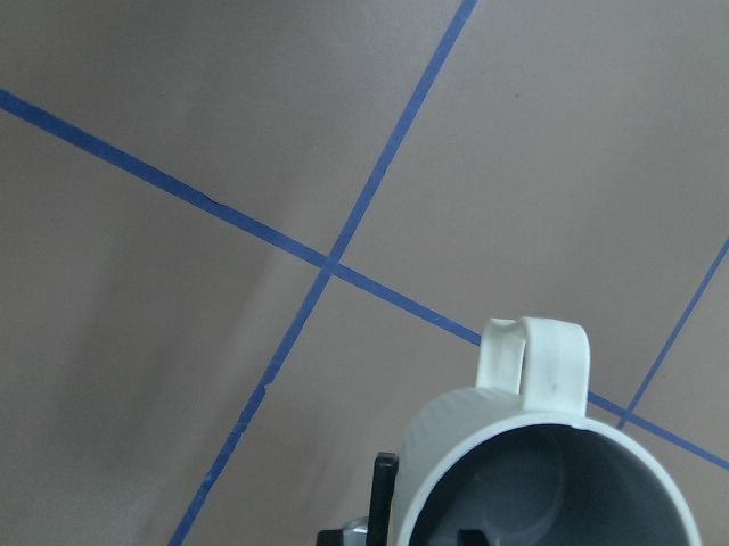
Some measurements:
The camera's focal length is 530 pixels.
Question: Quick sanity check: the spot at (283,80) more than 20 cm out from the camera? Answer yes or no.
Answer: Yes

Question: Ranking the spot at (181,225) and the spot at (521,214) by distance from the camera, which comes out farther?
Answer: The spot at (521,214)

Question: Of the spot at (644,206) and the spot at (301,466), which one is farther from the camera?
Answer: The spot at (644,206)

